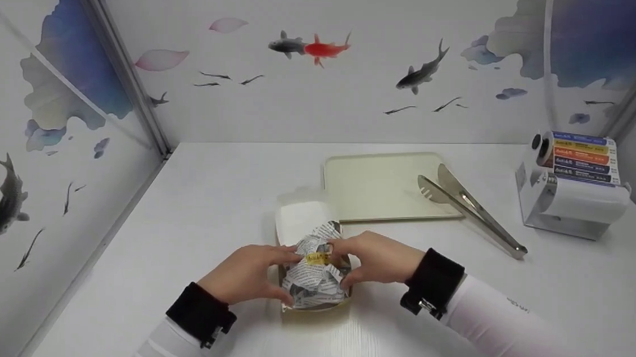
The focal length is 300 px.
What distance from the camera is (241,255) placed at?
0.460 m

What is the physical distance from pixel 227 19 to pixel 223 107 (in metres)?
0.231

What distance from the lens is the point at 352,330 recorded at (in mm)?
482

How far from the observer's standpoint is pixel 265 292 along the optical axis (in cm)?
44.8

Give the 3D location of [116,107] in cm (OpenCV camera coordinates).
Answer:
(-50.1, -17.7, 73.3)

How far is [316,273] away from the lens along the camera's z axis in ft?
1.558

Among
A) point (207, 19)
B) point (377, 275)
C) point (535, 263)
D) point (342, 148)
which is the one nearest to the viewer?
point (377, 275)

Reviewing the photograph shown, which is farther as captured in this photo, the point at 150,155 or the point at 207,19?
the point at 150,155

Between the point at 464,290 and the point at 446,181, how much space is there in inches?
14.19

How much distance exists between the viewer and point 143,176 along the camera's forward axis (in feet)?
2.746

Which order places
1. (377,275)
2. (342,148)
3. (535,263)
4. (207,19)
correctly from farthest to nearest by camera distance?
(342,148) → (207,19) → (535,263) → (377,275)

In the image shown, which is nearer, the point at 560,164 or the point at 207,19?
the point at 560,164

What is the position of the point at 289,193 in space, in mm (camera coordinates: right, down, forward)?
(-61, 32, 645)

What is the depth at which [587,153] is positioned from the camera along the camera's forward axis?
59.1cm

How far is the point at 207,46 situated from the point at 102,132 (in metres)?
0.321

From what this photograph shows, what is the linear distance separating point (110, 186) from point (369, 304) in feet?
2.162

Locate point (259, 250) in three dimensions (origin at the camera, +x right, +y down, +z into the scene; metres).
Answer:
(-0.090, 0.112, 0.461)

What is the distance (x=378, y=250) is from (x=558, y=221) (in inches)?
17.31

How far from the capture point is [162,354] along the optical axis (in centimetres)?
35.6

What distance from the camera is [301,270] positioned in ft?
1.580

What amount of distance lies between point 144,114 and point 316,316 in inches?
27.66

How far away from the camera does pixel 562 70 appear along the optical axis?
700mm
